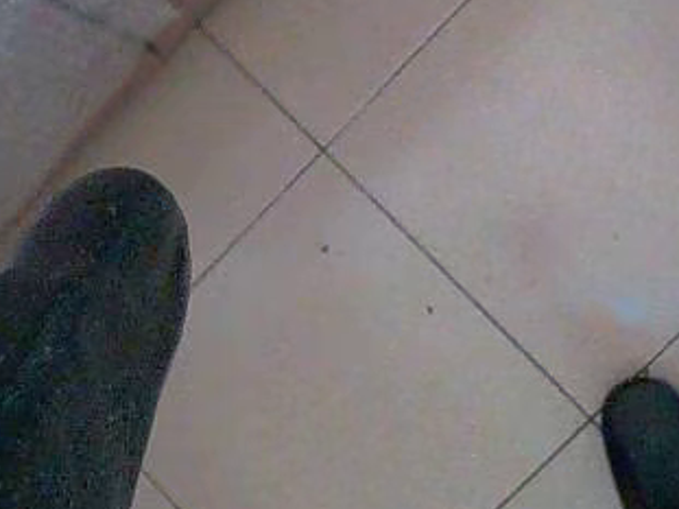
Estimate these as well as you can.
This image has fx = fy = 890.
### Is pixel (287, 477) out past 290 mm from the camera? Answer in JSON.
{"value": true}

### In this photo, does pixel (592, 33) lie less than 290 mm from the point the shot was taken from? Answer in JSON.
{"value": false}

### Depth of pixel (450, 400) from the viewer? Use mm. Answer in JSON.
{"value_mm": 690}

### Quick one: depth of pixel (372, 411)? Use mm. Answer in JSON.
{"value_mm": 705}

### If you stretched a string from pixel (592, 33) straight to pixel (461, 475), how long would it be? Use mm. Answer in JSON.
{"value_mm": 354}

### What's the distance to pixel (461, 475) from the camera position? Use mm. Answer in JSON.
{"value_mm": 690}

